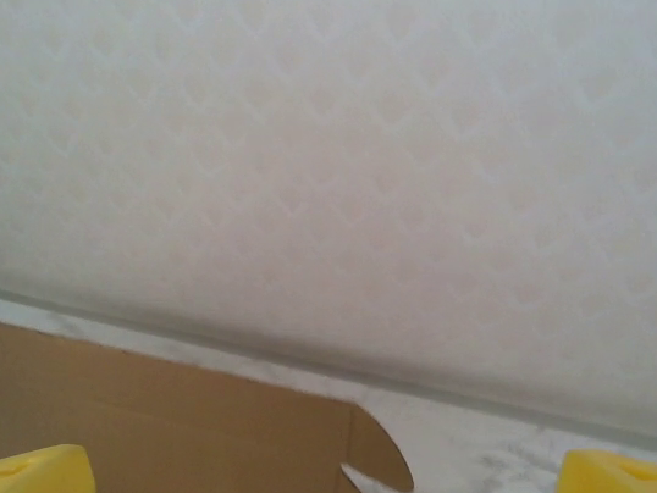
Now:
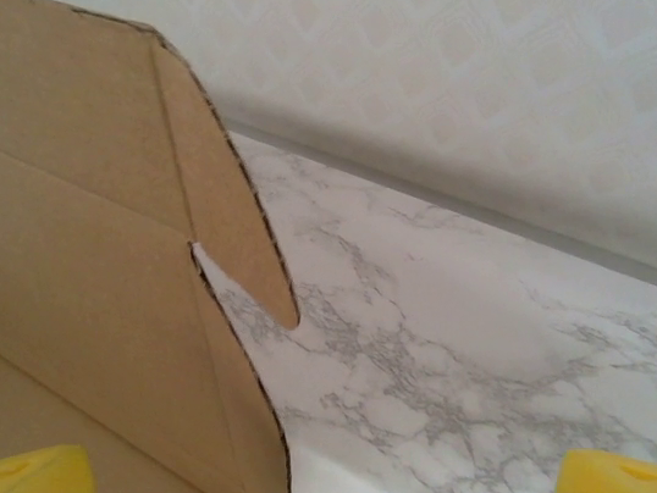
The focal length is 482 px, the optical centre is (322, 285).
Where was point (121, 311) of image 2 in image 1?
out of view
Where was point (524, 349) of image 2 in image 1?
[455, 479]
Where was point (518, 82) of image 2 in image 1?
[414, 310]
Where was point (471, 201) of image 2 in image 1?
[394, 379]
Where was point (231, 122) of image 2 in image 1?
[205, 339]
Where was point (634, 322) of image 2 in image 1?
[513, 447]
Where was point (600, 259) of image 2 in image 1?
[483, 407]
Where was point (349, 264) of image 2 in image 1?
hidden
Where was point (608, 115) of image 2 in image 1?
[468, 325]
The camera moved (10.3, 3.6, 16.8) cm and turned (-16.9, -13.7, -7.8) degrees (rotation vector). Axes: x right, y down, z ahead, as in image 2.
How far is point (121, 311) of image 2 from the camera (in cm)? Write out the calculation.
In image 1: out of view, so can't triangulate
Depth ≈ 16.4 cm
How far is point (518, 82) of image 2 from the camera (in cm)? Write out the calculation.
In image 1: (414, 310)
Lens distortion: small
Without the rotation = (414, 310) rotated by (16.9, 13.7, 7.8) degrees = (552, 184)
Shift in y = 184 - 82 = 102 px
Pixels from centre = 184 - 285 = -101 px
Depth = (focal length · move down - pixels from centre · move ahead) / shift = (482 · 3.6 - (-101) · 16.8) / 102 = (1735.2 - (-1696.8)) / 102 = 3432 / 102 = 33.6 cm
